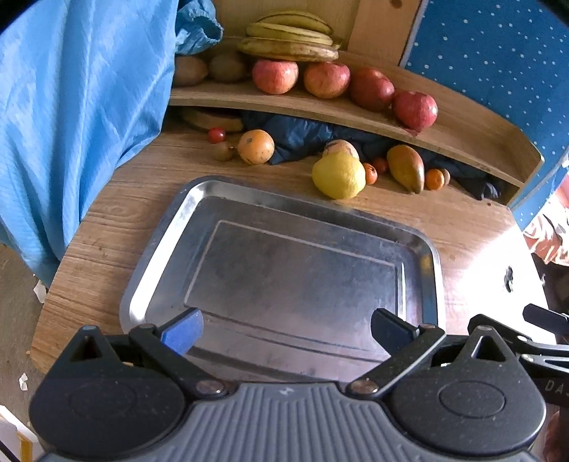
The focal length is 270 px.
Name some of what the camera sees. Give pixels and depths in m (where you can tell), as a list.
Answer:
- blue cloth (74, 106)
- brown pear (406, 167): 0.351 m
- round orange fruit (255, 146): 0.333 m
- empty metal tray (166, 231): 0.265 m
- yellow lemon (338, 174): 0.308 m

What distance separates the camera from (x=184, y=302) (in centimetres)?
24.5

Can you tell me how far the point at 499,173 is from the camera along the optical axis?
0.355 metres

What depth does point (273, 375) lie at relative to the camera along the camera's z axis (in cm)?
21.8

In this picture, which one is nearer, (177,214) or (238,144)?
(177,214)

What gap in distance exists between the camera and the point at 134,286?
0.745 ft

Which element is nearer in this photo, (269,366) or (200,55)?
(269,366)

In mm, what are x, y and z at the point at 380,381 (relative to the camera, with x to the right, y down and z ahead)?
(25, 37, 60)

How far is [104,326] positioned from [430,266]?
0.374 meters

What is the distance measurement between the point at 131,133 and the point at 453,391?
1.291 feet

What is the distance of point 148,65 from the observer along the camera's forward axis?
259mm

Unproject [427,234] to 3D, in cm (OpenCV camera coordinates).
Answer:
(20.1, -1.5, 33.4)

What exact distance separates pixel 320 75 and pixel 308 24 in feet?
0.309

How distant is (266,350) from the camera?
23.1 centimetres

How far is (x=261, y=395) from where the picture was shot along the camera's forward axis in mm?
57

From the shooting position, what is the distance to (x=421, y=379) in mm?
58

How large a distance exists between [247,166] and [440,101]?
0.371 metres

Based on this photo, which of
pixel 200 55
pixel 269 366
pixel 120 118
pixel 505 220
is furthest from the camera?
pixel 505 220
